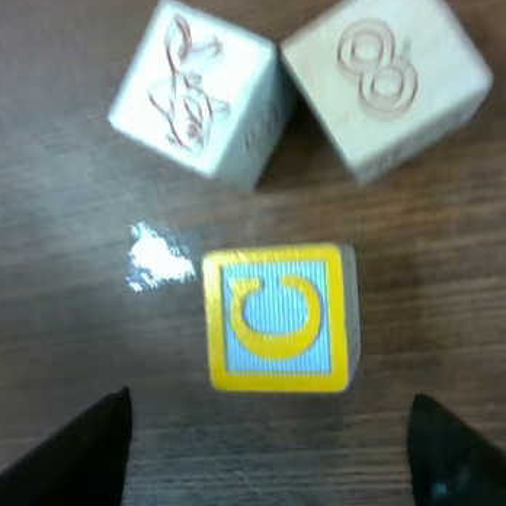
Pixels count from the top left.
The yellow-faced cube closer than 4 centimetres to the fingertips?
yep
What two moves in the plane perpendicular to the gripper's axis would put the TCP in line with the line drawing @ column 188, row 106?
left: 1.7 centimetres, up: 5.6 centimetres
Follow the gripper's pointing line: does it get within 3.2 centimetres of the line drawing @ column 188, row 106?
nope
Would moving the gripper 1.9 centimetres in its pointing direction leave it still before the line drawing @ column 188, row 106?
yep
